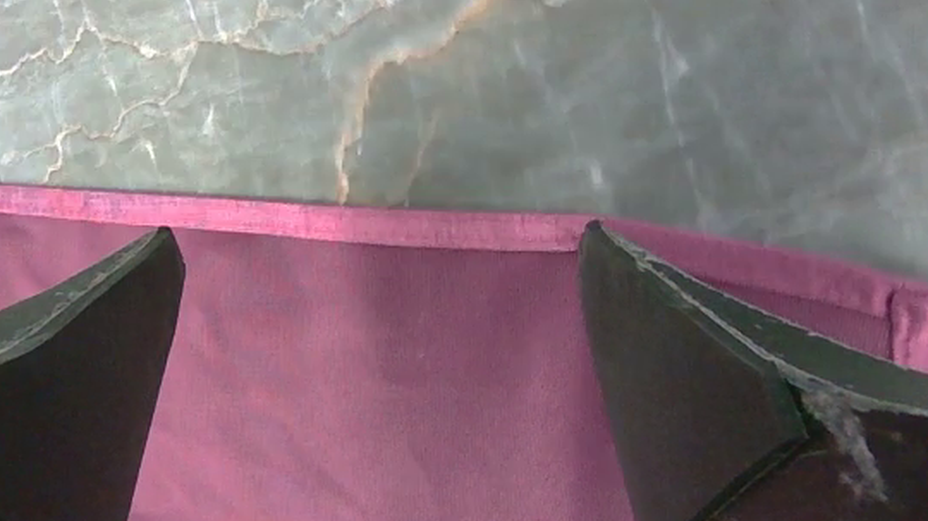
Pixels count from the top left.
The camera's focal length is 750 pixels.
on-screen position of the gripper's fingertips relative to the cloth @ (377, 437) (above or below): above
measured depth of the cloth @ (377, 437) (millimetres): 175
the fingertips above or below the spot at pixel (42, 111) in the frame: below
